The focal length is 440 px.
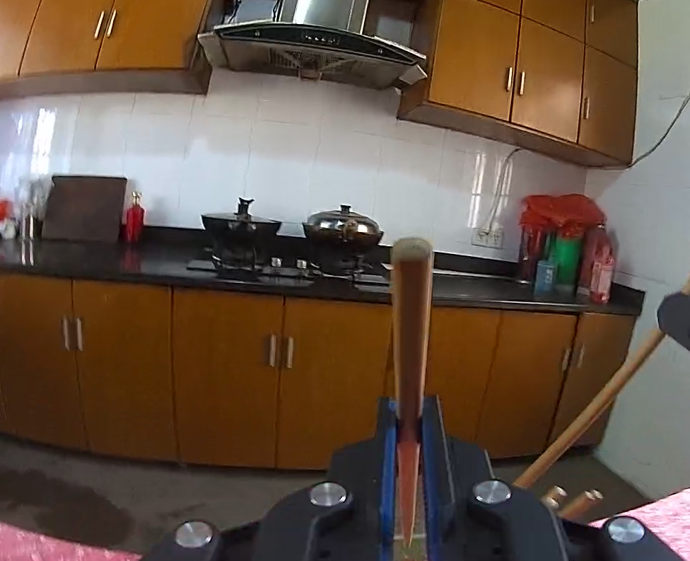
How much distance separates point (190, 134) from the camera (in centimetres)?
184.5

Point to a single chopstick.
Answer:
(412, 330)

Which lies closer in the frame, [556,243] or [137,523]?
[137,523]

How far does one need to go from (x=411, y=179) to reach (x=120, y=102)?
1.481 m

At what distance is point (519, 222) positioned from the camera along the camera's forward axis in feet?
6.878

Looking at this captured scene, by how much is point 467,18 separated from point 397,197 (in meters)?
0.906

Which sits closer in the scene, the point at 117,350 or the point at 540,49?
the point at 117,350

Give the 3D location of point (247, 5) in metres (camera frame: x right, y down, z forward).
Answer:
(-0.510, -1.311, 1.753)

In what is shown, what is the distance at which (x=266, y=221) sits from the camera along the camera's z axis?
160.4 centimetres

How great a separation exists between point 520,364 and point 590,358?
381 millimetres

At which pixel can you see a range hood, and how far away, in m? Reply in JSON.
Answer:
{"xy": [315, 26], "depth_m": 1.394}

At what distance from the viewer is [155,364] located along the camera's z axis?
141.0 centimetres

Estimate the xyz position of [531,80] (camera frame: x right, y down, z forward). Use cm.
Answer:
(79.1, -90.0, 164.8)

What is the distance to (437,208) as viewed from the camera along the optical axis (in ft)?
6.857

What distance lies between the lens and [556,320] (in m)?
1.629

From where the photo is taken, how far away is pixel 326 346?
1500 millimetres

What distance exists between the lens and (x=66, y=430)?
1391mm

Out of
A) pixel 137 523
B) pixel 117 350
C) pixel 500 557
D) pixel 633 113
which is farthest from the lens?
pixel 633 113

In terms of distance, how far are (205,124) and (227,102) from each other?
0.145 meters
